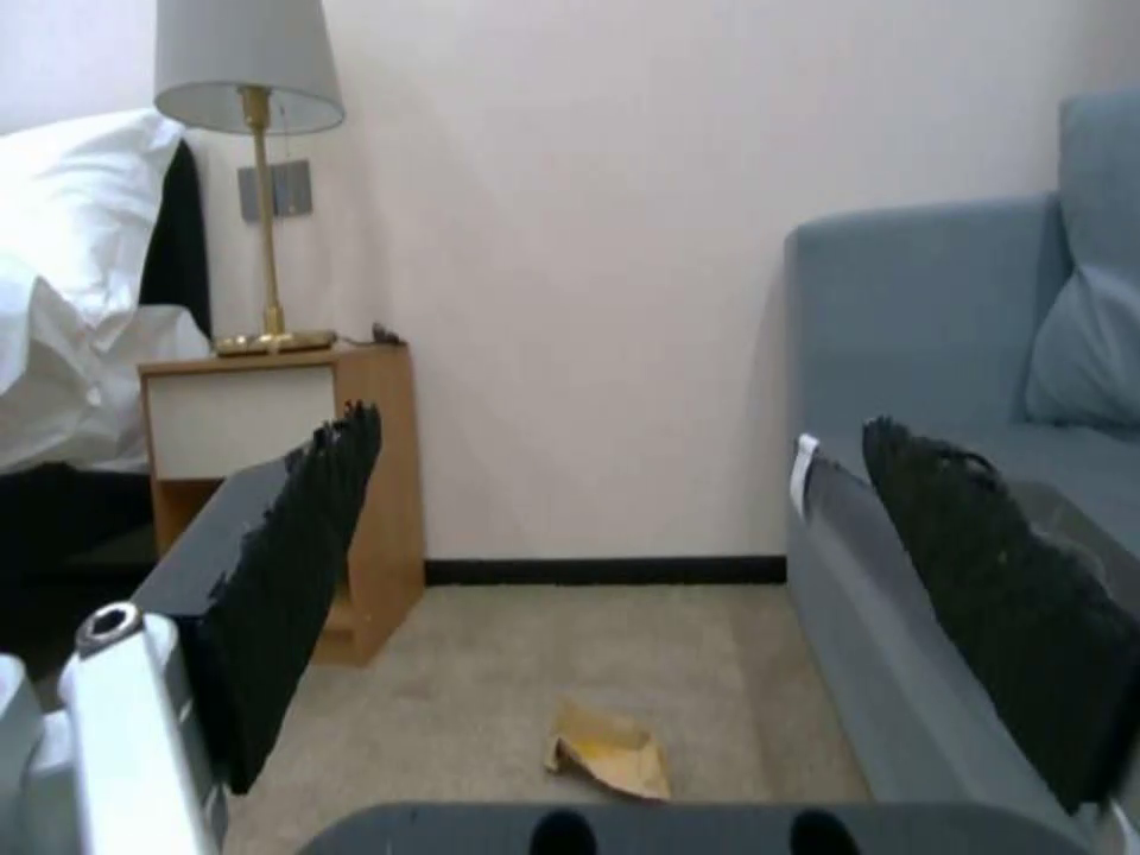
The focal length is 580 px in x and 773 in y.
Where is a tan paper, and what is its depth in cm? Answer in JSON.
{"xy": [615, 749], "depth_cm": 76.3}
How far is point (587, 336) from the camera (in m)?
1.27
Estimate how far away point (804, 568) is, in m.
0.89
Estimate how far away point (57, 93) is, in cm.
137.9
